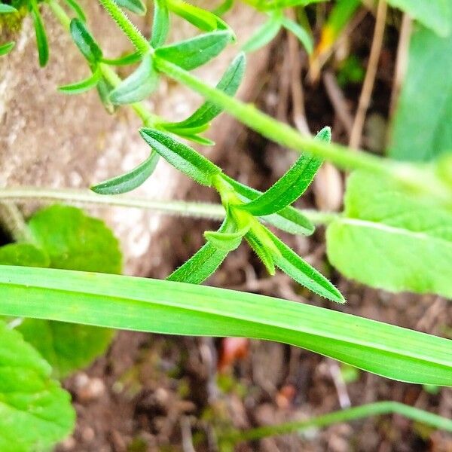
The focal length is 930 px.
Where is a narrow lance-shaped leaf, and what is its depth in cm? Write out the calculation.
Pixel: (279, 218)
Edge pixels: (221, 176), (312, 233)
Span in the image = sqrt((312 - 221)**2 + (233 - 176)**2) = 107 px
Real span ~ 1.7 cm
Depth = focal length * real span / span in the image = 930 * 1.7 / 107 = 14.8 cm
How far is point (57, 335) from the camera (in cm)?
19.9
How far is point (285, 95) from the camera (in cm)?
26.3
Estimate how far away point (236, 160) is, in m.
0.261
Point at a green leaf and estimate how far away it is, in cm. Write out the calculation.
Pixel: (71, 254)
Edge pixels: (65, 376), (74, 207)
Span in the image = sqrt((74 - 65)**2 + (376 - 207)**2) = 169 px
Real span ~ 3.5 cm
Depth = focal length * real span / span in the image = 930 * 3.5 / 169 = 19.3 cm
